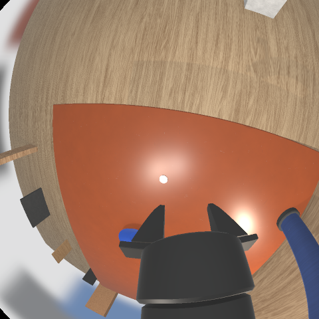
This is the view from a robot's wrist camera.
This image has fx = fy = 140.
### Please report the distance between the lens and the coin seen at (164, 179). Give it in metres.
0.367

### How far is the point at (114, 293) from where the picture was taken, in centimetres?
140.4

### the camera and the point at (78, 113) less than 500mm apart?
Yep.

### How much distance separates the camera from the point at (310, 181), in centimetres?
24.2

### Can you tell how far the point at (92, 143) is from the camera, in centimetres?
40.4

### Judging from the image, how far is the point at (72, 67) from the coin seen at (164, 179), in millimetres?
1731

